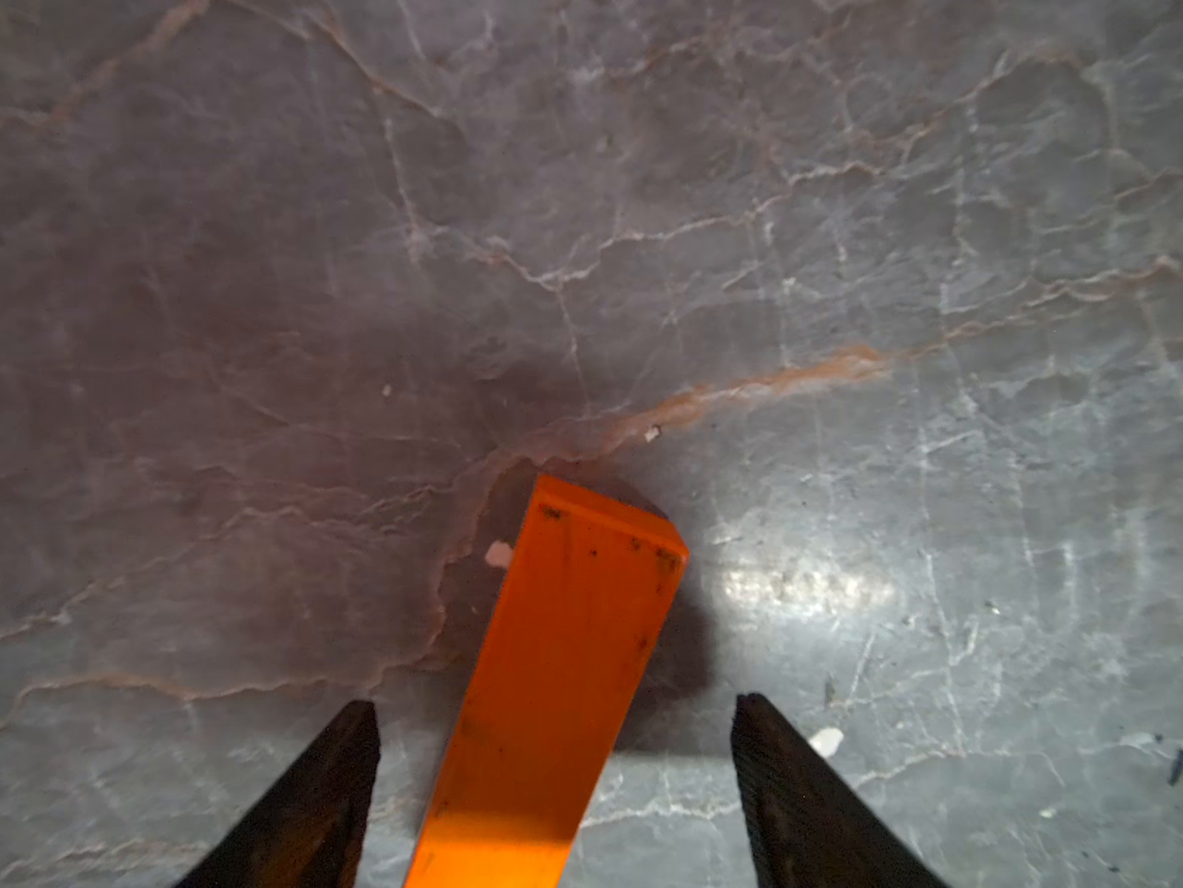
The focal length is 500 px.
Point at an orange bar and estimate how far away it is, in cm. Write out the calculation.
Position in the image: (597, 562)
Endpoints: (471, 680), (619, 729)
Apparent size = √((619 − 471)² + (729 − 680)²) = 156 px
True size ≈ 2.9 cm
Depth = focal length × true size / apparent size = 500 × 2.9 / 156 = 9.3 cm
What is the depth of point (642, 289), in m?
0.092
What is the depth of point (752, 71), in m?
0.085
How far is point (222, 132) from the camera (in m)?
0.089
